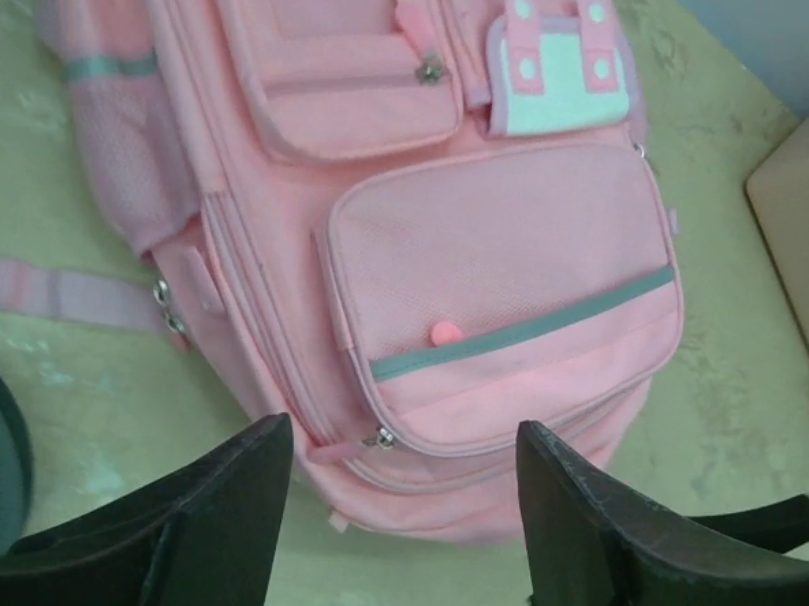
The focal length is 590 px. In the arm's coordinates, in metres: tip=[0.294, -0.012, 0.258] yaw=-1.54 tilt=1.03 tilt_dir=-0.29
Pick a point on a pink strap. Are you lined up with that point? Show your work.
Pink strap: at (36, 292)
Spot straight below the gripper: (235, 405)
Offset right in the picture ~ -0.106 m
Offset up in the picture ~ 0.059 m
Picture right, in the arm's axes = (cos(yaw), sin(yaw)) = (cos(-1.54), sin(-1.54)) = (0.031, -1.000)
Picture up, in the arm's axes = (-sin(yaw), cos(yaw)) = (1.000, 0.031)
Move = offset right * picture right + offset up * picture up = -0.106 * (0.031, -1.000) + 0.059 * (1.000, 0.031) = (0.056, 0.108) m
Target = tip + move = (0.294, -0.012) + (0.056, 0.108) = (0.350, 0.096) m
Length of the move = sqrt(0.056**2 + 0.108**2) = 0.122 m
Lined up (within 0.02 m)? 0.122 >= 0.02, so no
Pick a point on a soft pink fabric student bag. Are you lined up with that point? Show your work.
Soft pink fabric student bag: at (371, 176)
Spot straight below the gripper: (235, 405)
Offset right in the picture ~ 0.043 m
Offset up in the picture ~ 0.115 m
Picture right, in the arm's axes = (cos(yaw), sin(yaw)) = (cos(-1.54), sin(-1.54)) = (0.031, -1.000)
Picture up, in the arm's axes = (-sin(yaw), cos(yaw)) = (1.000, 0.031)
Move = offset right * picture right + offset up * picture up = 0.043 * (0.031, -1.000) + 0.115 * (1.000, 0.031) = (0.116, -0.039) m
Target = tip + move = (0.294, -0.012) + (0.116, -0.039) = (0.410, -0.051) m
Length of the move = sqrt(0.116**2 + (-0.039)**2) = 0.122 m
Lined up (within 0.02 m)? 0.122 >= 0.02, so no
